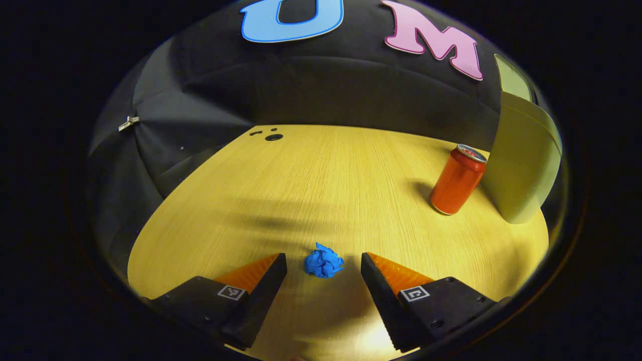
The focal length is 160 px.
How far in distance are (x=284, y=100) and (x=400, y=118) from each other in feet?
1.222

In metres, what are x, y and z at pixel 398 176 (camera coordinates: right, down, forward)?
(0.151, -0.021, 0.284)

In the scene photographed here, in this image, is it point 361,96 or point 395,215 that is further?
point 361,96

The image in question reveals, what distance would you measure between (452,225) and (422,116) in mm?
399

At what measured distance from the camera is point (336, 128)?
0.496 meters

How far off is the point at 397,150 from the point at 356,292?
37.7 cm

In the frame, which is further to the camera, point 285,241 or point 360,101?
point 360,101

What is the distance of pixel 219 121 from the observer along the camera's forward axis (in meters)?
0.463

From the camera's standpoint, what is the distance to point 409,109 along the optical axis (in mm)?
383

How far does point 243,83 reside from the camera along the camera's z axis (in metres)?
0.368

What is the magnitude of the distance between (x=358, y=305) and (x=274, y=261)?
0.313ft

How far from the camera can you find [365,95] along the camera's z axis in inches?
15.07

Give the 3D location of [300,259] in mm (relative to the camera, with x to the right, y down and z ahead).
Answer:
(-22, 90, 156)

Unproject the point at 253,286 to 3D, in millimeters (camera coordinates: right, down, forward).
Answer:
(-44, 75, 79)

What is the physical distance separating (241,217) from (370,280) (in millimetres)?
181

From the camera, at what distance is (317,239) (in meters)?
0.177

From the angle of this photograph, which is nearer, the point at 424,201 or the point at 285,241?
the point at 285,241

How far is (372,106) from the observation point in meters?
0.409

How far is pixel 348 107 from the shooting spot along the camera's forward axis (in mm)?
426

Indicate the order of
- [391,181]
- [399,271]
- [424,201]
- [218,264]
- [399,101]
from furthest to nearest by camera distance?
1. [399,101]
2. [391,181]
3. [424,201]
4. [218,264]
5. [399,271]

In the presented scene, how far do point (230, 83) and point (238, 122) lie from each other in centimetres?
17.8

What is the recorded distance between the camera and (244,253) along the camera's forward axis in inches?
6.12

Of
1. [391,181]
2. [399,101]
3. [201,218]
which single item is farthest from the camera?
[399,101]
